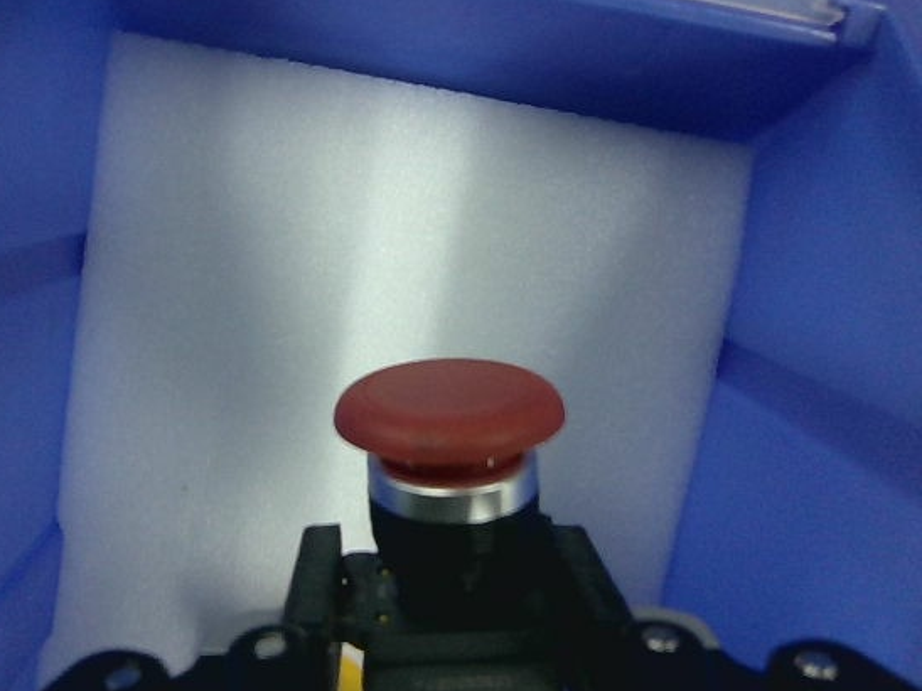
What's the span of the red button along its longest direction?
1.6 inches
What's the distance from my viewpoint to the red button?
5.1 inches
